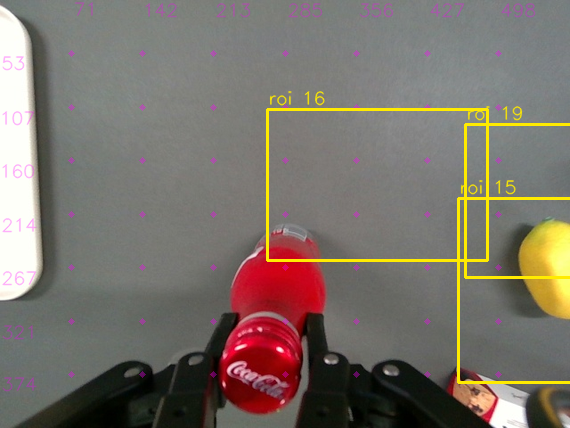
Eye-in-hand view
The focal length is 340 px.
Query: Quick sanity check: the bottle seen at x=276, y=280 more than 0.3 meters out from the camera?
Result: no
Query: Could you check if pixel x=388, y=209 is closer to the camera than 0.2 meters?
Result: no
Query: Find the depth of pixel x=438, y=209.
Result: about 0.310 meters
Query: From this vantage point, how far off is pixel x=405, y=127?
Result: about 0.306 meters
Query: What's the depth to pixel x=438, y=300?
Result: about 0.314 meters
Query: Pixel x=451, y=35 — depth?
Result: about 0.301 meters
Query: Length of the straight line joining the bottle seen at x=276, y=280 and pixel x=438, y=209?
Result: about 0.201 meters
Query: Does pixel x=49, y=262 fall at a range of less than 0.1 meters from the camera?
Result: no
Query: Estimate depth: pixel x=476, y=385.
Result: about 0.289 meters
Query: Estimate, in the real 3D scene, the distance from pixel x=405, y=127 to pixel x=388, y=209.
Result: about 0.074 meters
